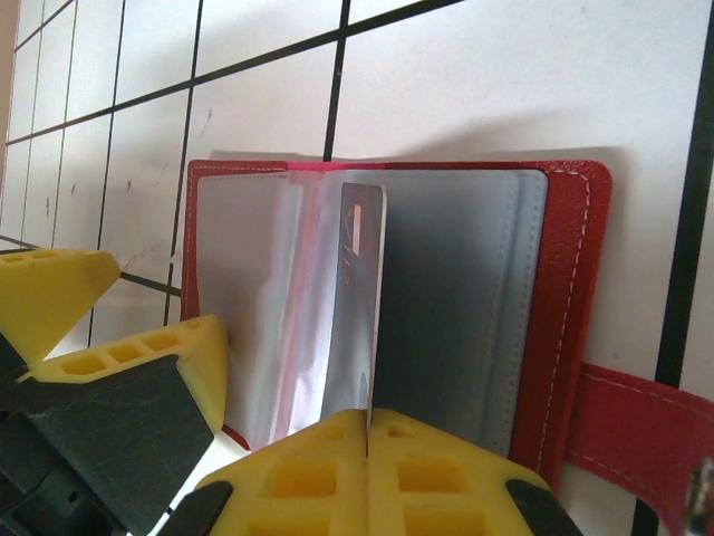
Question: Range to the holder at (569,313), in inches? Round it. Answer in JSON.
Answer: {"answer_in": 4}

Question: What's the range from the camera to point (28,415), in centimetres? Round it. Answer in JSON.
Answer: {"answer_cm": 10}

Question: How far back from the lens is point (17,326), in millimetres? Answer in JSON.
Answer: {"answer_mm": 200}

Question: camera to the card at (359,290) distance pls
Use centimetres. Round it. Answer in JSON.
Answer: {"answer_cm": 10}

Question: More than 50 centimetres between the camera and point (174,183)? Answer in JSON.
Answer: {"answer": false}

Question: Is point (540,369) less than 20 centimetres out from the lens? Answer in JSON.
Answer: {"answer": true}

